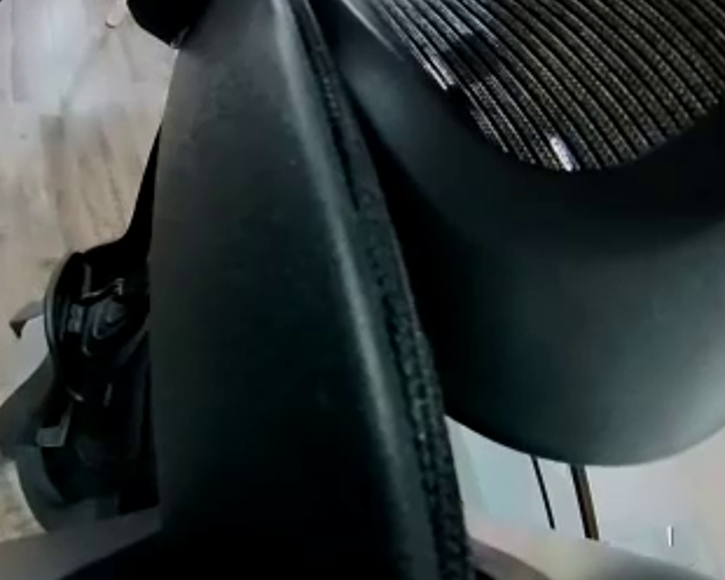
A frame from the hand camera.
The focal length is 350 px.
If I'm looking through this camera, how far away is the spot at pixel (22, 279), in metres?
0.710m
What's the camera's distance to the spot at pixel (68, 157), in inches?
37.9in
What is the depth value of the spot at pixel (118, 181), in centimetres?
112.0cm
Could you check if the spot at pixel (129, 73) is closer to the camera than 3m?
Yes
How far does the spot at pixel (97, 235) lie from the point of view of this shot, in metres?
0.974m
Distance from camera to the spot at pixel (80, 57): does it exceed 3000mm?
No
